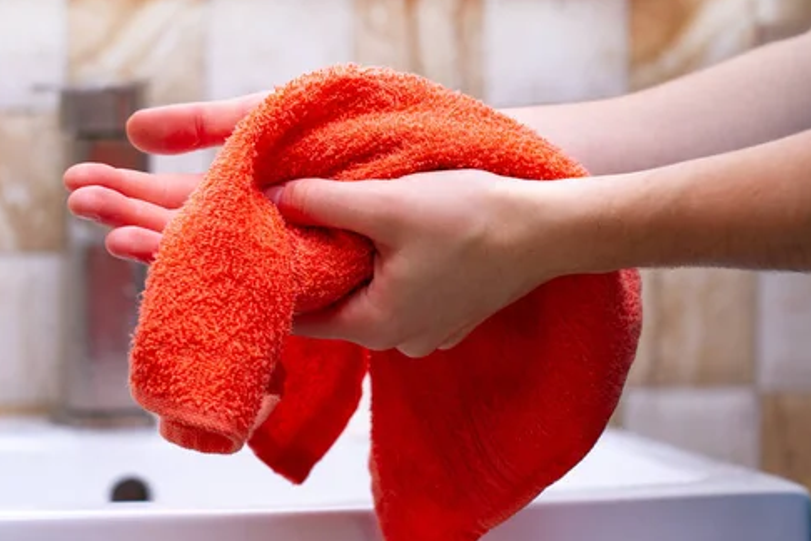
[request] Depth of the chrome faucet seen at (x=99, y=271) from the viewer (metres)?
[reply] ~0.815 metres
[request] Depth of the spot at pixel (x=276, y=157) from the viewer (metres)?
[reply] ~0.533 metres
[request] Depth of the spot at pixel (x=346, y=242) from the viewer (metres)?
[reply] ~0.529 metres
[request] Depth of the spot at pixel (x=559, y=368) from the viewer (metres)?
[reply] ~0.546 metres
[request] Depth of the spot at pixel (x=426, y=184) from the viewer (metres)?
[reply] ~0.526 metres
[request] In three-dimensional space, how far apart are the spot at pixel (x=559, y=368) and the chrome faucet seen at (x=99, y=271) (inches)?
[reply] ~14.0 inches
